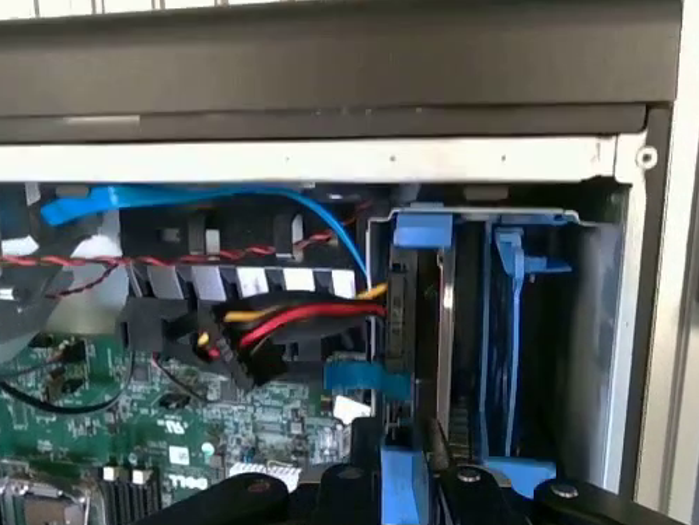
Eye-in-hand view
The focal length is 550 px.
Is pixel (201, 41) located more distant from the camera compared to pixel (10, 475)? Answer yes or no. no
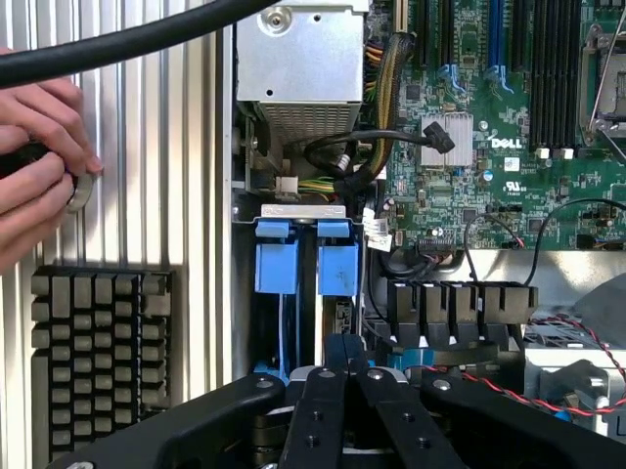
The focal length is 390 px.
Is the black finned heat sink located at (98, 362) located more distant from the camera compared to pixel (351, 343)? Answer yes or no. yes
